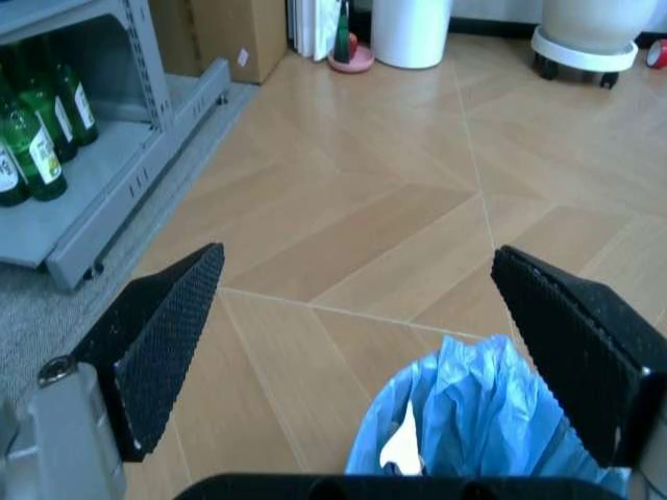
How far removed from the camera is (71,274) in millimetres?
637

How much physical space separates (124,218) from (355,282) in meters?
0.535

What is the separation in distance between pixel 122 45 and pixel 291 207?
19.83 inches

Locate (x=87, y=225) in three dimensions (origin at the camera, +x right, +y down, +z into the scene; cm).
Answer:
(-48.5, -4.0, 66.7)

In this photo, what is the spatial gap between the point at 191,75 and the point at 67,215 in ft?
2.659

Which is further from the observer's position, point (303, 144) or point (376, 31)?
point (376, 31)

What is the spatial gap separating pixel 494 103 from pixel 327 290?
0.937m

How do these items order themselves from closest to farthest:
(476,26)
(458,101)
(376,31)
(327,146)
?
(327,146), (458,101), (376,31), (476,26)

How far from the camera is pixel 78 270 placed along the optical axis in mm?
652

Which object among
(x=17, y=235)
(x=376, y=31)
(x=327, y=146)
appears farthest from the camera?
(x=376, y=31)

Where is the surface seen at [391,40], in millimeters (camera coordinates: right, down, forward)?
(258, -684, 1451)

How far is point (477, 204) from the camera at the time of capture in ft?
2.821

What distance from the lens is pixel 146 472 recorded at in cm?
48.4

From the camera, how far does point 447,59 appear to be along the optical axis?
1.524 metres

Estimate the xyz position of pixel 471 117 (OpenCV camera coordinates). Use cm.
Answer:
(48.4, -34.9, 116.4)

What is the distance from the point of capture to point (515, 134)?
1083mm

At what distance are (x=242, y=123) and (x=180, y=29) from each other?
413 mm

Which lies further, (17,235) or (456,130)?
(456,130)

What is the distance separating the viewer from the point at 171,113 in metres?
0.898

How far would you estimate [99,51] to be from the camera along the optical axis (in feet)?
2.772

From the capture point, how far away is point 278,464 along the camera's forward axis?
0.494 metres

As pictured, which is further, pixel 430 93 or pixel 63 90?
pixel 430 93

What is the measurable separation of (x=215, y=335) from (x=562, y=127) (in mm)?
1174
